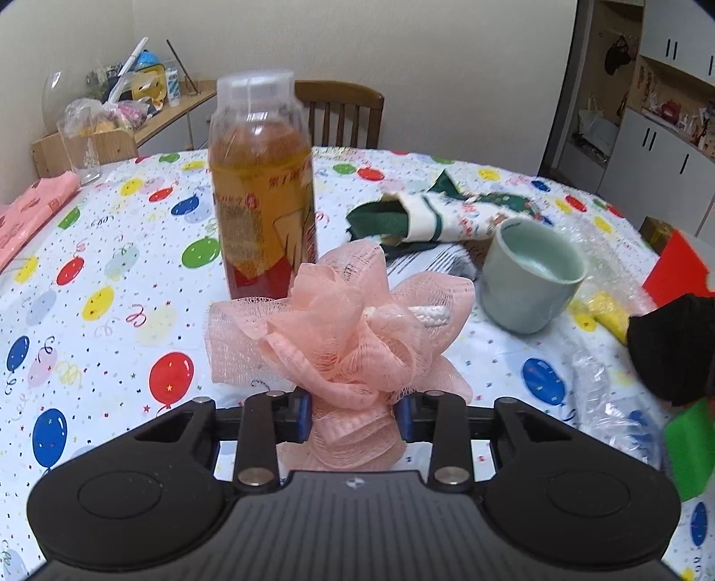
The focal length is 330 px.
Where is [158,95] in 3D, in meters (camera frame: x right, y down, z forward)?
(-0.568, -0.588, 0.715)

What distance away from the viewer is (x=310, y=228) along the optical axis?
0.220 m

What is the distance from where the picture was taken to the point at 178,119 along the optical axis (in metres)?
0.701

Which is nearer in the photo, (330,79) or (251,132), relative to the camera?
(251,132)

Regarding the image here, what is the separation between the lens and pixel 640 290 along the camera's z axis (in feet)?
1.108

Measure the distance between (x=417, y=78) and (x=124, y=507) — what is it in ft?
4.131

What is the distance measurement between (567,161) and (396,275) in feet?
10.230

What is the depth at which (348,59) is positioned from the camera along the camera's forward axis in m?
0.923

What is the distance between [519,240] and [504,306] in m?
0.073

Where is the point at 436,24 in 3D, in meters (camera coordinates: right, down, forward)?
(0.277, -0.921, 0.823)

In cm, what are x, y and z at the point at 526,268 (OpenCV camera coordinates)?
(12.7, -2.2, 22.4)

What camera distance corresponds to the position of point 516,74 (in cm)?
92.9

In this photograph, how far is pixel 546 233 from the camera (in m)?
0.272

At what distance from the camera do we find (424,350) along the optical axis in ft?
0.401

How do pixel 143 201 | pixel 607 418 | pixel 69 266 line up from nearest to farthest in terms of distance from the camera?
pixel 607 418
pixel 69 266
pixel 143 201

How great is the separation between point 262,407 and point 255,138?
0.457 ft

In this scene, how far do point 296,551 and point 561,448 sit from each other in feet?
0.202

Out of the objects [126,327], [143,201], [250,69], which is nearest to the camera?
[126,327]

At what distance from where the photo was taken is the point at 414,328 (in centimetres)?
12.3

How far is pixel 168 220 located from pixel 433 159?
43.5 cm

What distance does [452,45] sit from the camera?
876mm

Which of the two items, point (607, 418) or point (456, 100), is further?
point (456, 100)

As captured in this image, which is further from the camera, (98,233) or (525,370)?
(98,233)
